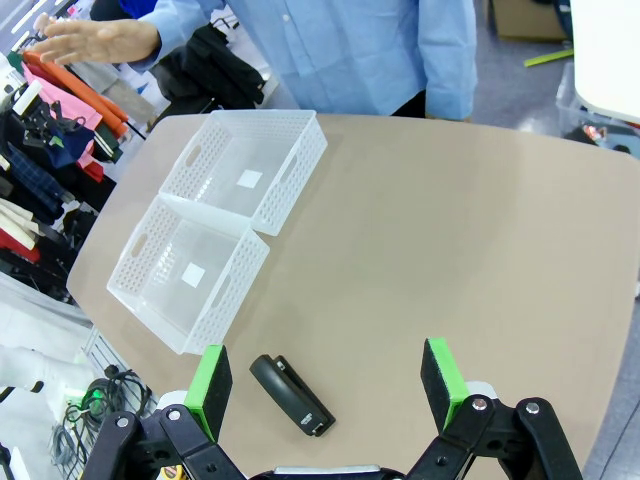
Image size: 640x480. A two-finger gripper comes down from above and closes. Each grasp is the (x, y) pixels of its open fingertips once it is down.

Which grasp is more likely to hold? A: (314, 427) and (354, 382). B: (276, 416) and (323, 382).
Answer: B

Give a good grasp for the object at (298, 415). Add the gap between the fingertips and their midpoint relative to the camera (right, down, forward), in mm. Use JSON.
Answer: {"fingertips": [[278, 420], [314, 373]], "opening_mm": 79, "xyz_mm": [-30, 186, 421]}

